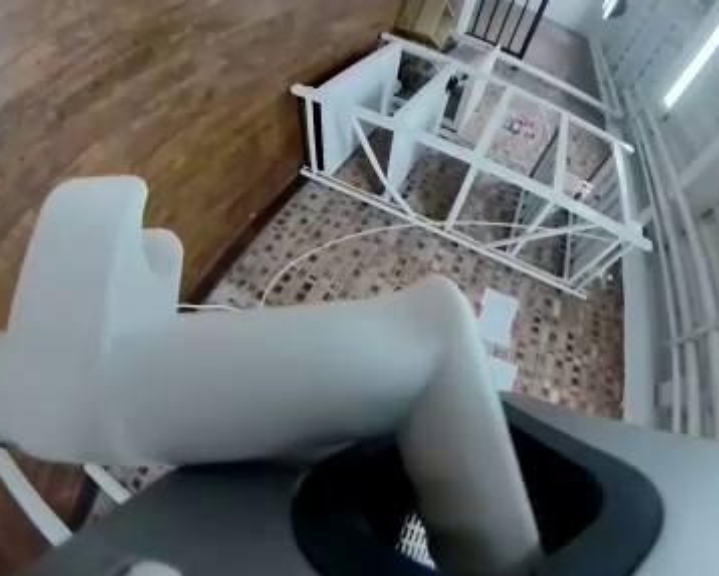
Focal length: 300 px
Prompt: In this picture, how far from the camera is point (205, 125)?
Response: Around 1.10 meters

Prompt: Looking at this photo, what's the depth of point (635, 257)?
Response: Around 1.71 meters

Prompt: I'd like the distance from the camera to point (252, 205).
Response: Around 1.65 meters

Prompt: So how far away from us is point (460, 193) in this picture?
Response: Around 1.45 meters

